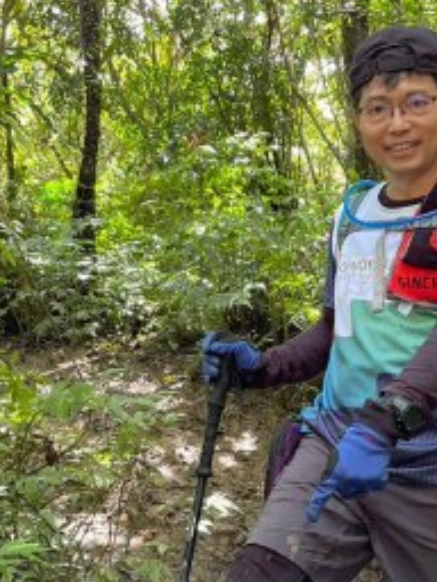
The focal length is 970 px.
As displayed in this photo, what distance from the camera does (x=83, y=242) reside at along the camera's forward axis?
8.03 metres

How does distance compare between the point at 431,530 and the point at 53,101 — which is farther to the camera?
the point at 53,101

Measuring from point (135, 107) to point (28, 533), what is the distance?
7692 millimetres

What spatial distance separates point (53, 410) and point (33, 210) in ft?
18.4

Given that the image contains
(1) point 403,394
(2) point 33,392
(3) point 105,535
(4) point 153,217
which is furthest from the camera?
(4) point 153,217

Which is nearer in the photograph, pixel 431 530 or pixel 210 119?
pixel 431 530

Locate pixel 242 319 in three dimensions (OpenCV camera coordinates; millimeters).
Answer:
(177, 213, 7109)

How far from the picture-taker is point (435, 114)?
9.72 ft

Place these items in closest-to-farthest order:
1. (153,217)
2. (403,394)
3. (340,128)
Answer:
1. (403,394)
2. (153,217)
3. (340,128)

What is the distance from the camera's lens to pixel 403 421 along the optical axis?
243 centimetres

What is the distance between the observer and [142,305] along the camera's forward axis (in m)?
7.65

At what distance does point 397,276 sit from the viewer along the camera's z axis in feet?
9.39

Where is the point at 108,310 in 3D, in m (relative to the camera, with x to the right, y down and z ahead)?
(-0.85, 0.16, 7.58)

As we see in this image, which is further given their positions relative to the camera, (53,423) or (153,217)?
(153,217)

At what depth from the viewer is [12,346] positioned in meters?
7.57

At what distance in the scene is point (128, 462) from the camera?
4254 millimetres

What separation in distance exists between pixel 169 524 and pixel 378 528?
2.52m

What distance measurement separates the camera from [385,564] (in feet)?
9.07

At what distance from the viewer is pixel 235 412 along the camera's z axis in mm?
6647

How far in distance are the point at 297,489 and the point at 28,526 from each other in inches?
52.8

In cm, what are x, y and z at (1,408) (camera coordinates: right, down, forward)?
(-90, 49, 408)

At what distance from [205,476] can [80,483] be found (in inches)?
38.0

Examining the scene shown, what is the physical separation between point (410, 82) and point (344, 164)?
6627mm
